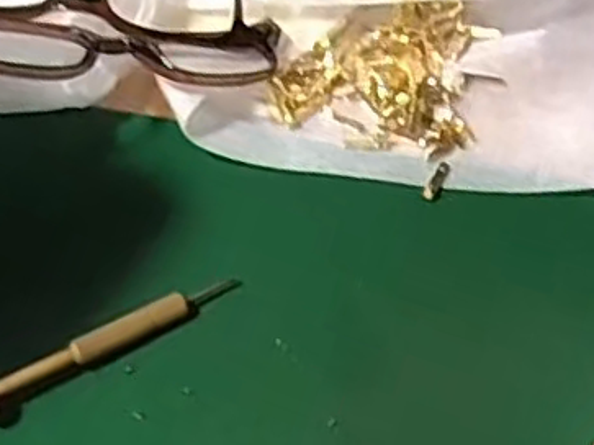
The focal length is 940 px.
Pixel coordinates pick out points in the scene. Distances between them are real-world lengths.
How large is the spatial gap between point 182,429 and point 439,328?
0.096 meters

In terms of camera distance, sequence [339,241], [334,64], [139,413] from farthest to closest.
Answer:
[334,64]
[339,241]
[139,413]

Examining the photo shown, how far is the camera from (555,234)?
13.97 inches

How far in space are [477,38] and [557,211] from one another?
0.097 m

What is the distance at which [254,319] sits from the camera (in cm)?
33.5

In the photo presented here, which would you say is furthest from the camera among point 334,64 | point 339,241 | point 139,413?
point 334,64

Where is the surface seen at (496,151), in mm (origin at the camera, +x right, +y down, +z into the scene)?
(82, -29, 380)

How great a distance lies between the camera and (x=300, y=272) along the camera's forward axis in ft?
1.132

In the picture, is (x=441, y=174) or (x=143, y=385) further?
(x=441, y=174)

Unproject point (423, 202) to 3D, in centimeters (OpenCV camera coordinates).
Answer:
(4.9, -0.8, 36.3)

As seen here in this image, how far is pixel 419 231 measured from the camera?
1.166 ft

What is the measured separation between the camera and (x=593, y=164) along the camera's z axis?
36.4cm

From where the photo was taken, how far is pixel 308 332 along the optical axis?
33.3 centimetres

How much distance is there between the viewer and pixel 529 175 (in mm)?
372

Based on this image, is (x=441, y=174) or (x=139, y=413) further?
(x=441, y=174)

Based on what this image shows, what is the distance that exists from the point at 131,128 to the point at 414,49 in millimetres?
129

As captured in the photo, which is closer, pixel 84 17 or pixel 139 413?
pixel 139 413

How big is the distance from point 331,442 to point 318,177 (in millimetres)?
108

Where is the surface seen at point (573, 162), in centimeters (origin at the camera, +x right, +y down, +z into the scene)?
(11.0, -2.4, 36.8)

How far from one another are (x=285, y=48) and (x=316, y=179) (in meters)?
0.068

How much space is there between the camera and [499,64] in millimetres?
397

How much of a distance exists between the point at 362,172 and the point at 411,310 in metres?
0.063

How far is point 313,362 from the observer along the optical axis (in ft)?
1.072
